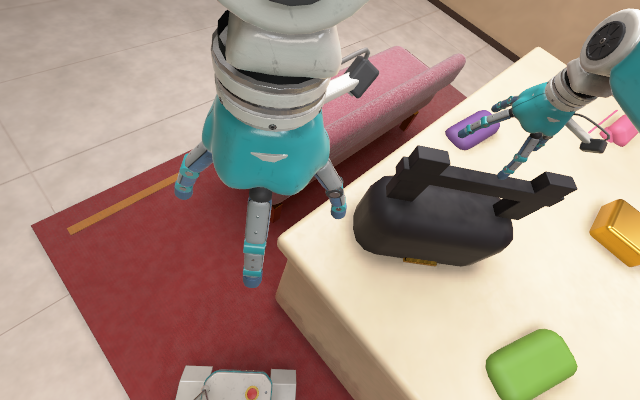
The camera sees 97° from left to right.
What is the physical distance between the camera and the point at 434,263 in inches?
28.75

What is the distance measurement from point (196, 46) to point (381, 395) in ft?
8.026

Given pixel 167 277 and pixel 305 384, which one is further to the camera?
pixel 167 277

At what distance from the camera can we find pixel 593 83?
0.360 m

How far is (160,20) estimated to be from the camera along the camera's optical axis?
2.196 meters

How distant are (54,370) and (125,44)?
2012mm

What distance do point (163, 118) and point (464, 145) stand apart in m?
1.706

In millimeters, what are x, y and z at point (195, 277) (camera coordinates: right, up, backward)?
(-594, -370, -1347)

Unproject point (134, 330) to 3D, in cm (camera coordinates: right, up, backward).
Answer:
(-78.8, -55.4, -119.9)

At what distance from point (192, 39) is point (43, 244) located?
5.600 feet

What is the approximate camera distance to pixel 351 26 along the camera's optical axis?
2.709 meters

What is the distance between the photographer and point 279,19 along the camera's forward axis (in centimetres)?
9.4

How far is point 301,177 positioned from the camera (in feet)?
0.578

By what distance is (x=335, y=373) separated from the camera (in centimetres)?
122.7

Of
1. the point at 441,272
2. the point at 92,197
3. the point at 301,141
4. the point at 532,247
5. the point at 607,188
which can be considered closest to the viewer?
the point at 301,141

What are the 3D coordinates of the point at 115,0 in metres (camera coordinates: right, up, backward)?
(-1.595, 1.556, -2.202)

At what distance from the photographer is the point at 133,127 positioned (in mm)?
1690

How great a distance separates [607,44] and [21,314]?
188.3cm

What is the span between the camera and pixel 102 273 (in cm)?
127.6

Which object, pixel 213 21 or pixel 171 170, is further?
pixel 213 21

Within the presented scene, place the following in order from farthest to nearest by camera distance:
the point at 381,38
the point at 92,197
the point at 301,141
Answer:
the point at 381,38
the point at 92,197
the point at 301,141

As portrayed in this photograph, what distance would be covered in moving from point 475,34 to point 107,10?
350.4 cm
